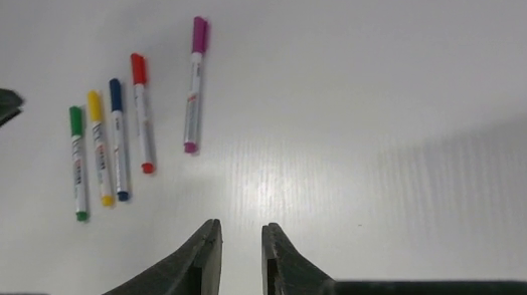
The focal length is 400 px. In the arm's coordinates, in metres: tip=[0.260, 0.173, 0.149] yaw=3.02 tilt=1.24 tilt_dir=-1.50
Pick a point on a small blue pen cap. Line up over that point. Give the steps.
Small blue pen cap: at (114, 84)
Spot straight below the gripper: (355, 262)
Error right in the image ~ -0.243 m
Error up in the image ~ 0.201 m
Image right, in the arm's axes = (cos(yaw), sin(yaw)) = (cos(3.02), sin(3.02)) = (-0.993, 0.121)
Image up, in the arm's axes = (-sin(yaw), cos(yaw)) = (-0.121, -0.993)
Move = error right * image right + error up * image up = -0.243 * (-0.993, 0.121) + 0.201 * (-0.121, -0.993) = (0.217, -0.229) m
Target = tip + move = (0.260, 0.173) + (0.217, -0.229) = (0.477, -0.056) m
Length of the move = sqrt(0.217**2 + (-0.229)**2) = 0.315 m
Already lined up (within 0.02 m)? 0.315 >= 0.02, so no
